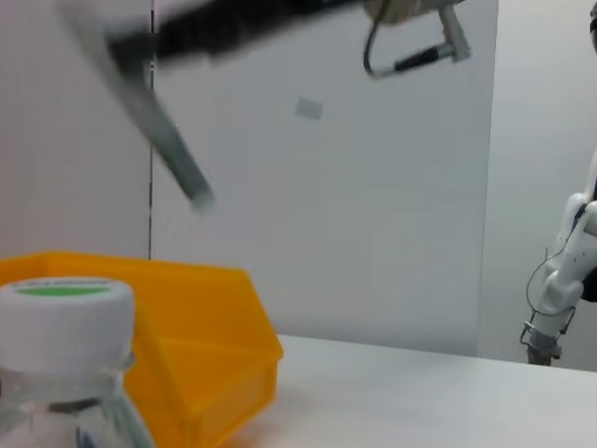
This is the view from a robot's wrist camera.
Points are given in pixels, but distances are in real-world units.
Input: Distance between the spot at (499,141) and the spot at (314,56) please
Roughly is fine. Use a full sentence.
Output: The distance separating the spot at (499,141) and the spot at (314,56) is roughly 178 cm.
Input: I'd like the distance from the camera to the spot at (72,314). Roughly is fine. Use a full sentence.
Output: The camera sees the spot at (72,314) at a depth of 16 cm.
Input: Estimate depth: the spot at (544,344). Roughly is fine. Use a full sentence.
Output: Measured from the camera, the spot at (544,344) is 185 cm away.
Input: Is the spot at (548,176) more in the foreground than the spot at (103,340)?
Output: no
